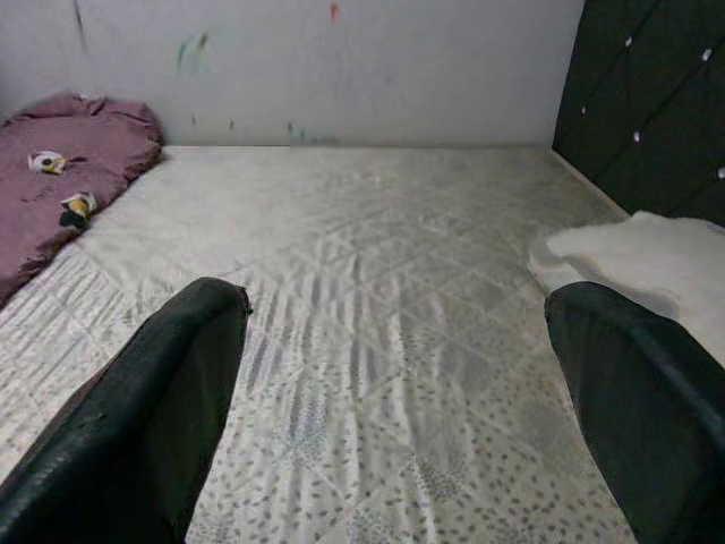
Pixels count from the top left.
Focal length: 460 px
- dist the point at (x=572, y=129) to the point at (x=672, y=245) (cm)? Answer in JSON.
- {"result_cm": 79.8}
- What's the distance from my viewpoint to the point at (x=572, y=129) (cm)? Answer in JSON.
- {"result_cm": 132.5}
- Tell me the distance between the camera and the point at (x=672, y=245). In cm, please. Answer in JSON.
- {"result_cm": 63.9}
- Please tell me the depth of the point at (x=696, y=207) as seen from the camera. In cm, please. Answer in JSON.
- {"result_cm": 87.4}
